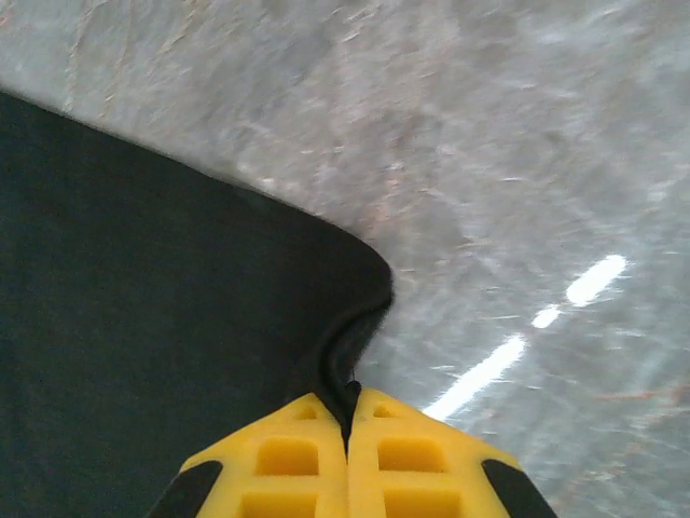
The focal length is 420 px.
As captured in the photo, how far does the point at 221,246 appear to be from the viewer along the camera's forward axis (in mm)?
156

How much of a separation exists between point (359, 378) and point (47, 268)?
0.131m

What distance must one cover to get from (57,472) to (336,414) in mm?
176

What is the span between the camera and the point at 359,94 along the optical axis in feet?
0.468

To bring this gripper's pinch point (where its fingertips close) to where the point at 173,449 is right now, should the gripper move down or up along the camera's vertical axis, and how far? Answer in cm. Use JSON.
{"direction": "down", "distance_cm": 4.7}

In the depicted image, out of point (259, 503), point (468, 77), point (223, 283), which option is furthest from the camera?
point (223, 283)

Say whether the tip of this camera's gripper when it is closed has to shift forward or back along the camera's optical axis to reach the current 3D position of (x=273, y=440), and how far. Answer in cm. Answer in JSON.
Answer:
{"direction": "back", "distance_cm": 2.3}

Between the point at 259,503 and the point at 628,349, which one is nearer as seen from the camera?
the point at 259,503

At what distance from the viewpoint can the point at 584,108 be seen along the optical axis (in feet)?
0.446

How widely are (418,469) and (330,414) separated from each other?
0.019 m

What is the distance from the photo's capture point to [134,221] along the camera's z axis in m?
0.157

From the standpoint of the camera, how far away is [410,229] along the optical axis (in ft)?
0.500

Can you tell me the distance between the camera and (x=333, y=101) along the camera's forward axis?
144 mm

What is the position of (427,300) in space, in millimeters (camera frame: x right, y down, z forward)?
(29, 17, 158)

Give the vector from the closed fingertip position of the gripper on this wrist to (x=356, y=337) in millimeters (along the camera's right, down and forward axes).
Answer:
(2, -5, 65)

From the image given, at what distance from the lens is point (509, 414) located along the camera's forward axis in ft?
0.547

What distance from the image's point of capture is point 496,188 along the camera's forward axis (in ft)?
0.477

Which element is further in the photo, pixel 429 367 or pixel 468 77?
pixel 429 367

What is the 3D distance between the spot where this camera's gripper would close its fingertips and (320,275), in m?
0.068

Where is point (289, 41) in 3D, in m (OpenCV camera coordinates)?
(-0.020, -0.072, 0.141)

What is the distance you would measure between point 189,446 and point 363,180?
13.1cm

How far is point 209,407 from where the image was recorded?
169 millimetres

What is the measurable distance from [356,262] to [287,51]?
7.7 cm

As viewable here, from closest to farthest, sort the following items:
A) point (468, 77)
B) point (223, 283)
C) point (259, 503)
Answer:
point (259, 503), point (468, 77), point (223, 283)

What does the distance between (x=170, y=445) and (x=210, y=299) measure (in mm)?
69

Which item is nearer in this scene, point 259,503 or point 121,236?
point 259,503

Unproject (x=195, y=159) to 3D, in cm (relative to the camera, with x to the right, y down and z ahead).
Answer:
(-5.7, -3.5, 15.5)
